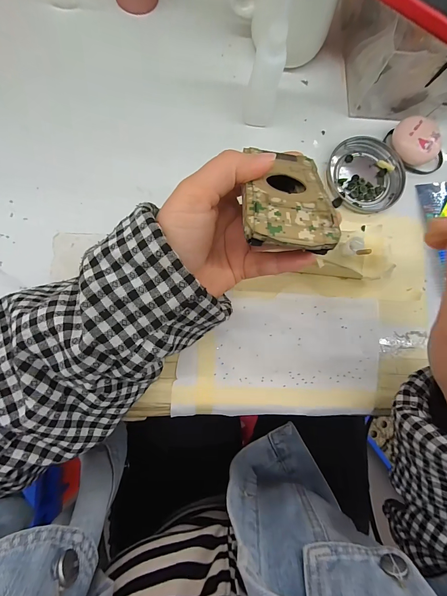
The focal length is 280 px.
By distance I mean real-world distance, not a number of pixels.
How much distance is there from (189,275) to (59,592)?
0.18 metres

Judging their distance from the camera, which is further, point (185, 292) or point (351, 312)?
point (351, 312)

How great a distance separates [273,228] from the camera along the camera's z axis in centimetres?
14.2

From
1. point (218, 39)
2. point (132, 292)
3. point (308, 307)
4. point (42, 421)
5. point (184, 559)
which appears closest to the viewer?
point (132, 292)

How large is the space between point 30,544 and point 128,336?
13.2cm

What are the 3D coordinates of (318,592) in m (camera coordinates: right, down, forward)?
(0.060, 0.187, 0.181)

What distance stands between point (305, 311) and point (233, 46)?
28.9cm

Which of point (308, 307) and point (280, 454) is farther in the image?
point (280, 454)

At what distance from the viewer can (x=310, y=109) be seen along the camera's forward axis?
30.1 cm

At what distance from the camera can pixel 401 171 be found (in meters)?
0.29

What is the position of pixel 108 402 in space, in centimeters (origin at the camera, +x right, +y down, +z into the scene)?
(-7.6, 6.9, 18.8)

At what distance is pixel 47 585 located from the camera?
0.15 metres

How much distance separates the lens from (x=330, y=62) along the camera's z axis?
1.017 feet

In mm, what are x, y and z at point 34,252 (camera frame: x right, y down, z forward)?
(-168, -41, 254)

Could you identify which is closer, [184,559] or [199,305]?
[199,305]

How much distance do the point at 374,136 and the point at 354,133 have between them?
2.4 cm

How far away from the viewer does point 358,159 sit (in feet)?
0.97

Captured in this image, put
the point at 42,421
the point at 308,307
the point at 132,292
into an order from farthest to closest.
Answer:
1. the point at 308,307
2. the point at 42,421
3. the point at 132,292

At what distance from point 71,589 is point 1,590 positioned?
0.121ft

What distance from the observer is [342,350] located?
266 millimetres

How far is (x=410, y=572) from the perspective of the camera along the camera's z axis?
7.57 inches

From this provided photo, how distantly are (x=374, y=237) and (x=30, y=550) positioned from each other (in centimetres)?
32.4

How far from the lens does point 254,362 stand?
0.26 m
